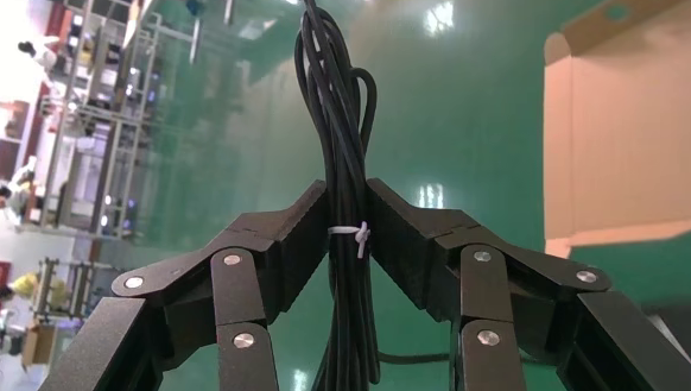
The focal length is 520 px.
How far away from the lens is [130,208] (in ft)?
19.123

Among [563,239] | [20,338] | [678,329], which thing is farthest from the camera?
[20,338]

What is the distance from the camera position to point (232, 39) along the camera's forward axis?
3.975 metres

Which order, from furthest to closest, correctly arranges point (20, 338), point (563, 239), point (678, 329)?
point (20, 338) → point (563, 239) → point (678, 329)

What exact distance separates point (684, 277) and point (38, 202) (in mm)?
6134

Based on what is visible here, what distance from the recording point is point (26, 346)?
17.368 feet

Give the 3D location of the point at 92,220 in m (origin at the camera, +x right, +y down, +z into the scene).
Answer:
(-2.861, 0.282, 5.640)

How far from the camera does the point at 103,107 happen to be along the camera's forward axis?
5674 mm

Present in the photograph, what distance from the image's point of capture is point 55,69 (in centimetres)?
570.2

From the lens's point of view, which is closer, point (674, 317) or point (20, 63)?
point (674, 317)

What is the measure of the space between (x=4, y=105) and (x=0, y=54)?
611 mm

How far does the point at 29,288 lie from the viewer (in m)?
5.516

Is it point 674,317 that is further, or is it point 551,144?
point 551,144

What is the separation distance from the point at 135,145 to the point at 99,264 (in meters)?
1.444

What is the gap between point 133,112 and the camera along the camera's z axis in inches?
228.14

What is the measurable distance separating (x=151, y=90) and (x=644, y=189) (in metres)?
6.292

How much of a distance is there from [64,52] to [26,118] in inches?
36.23

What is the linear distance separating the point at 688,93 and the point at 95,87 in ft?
20.013

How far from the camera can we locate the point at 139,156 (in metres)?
5.866

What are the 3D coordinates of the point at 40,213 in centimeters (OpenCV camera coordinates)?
(-333.6, 19.7, 542.5)

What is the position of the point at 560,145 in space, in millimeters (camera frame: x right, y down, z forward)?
(270, -63, 667)

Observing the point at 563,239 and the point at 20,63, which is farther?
the point at 20,63

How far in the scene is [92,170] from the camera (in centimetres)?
564.5
